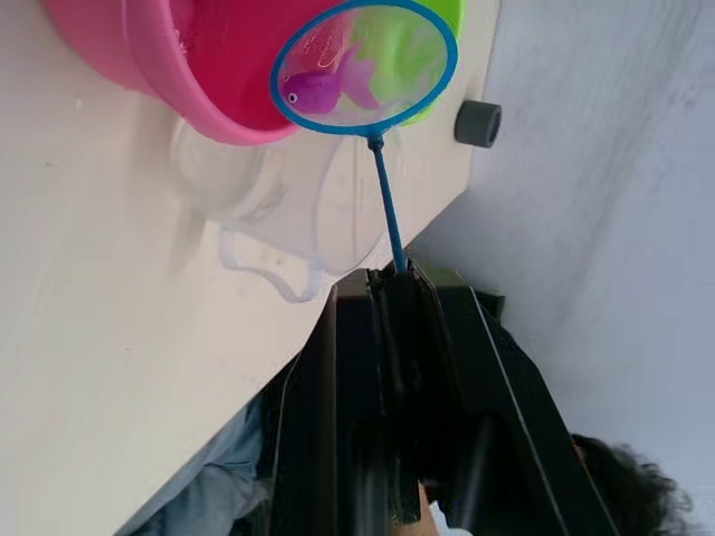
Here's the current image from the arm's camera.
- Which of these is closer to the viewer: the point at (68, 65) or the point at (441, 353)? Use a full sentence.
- Weighing the point at (68, 65) against the point at (441, 353) for camera distance, the nearer is the point at (441, 353).
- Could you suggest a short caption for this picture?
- Gripper scooping up a toy
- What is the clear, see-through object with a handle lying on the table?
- It looks like a transparent plastic pitcher or jug.
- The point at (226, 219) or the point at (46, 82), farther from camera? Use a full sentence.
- Of the point at (226, 219) and the point at (46, 82), the more distant from the viewpoint is the point at (226, 219).
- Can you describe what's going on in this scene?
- A black gripper holds a small blue-rimmed net with a purple-pink toy fish in it, above a pale table. Pink and bright green containers and a clear plastic vessel with a handle sit nearby. Someone's denim clothing and some dark curly hair show near the edges of the view.
